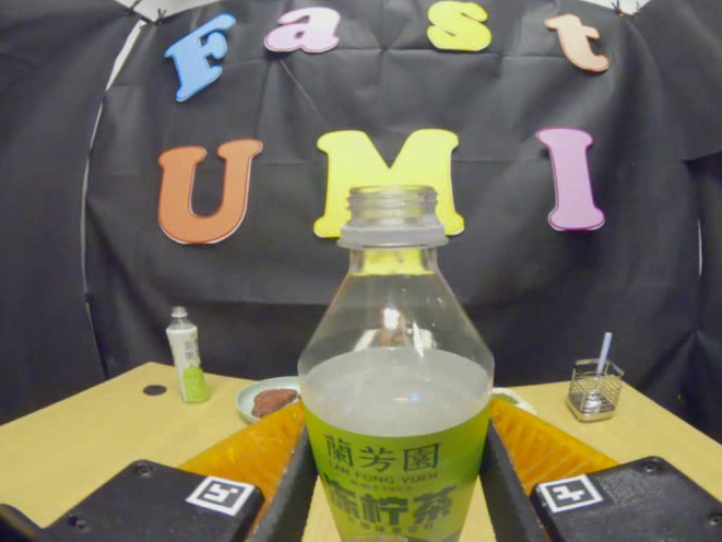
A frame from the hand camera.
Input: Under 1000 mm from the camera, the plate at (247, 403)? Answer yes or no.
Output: yes
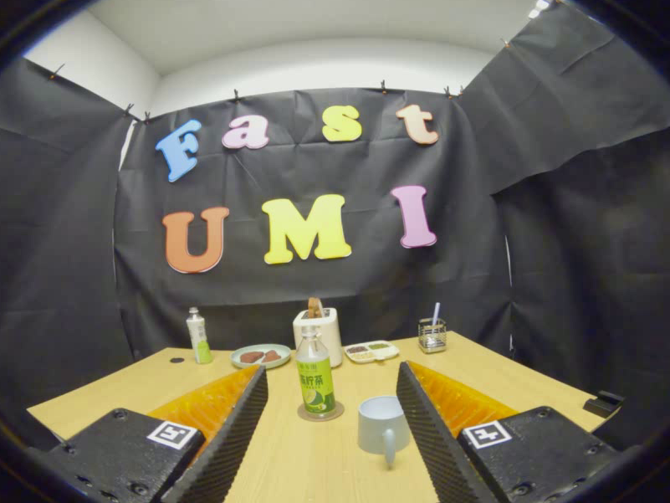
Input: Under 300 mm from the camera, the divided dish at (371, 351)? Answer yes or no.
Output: no
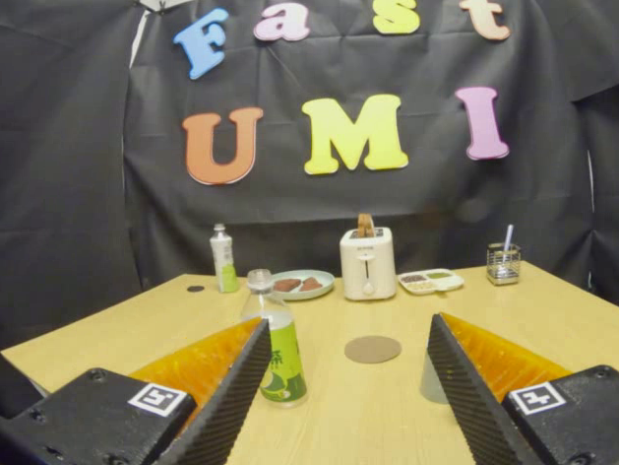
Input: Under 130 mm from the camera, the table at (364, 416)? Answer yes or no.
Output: no
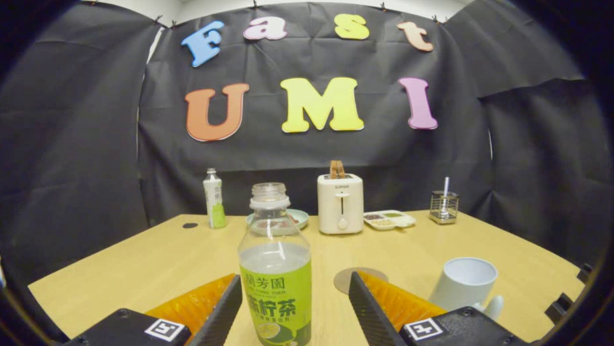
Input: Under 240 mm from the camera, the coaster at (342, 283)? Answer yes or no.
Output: no
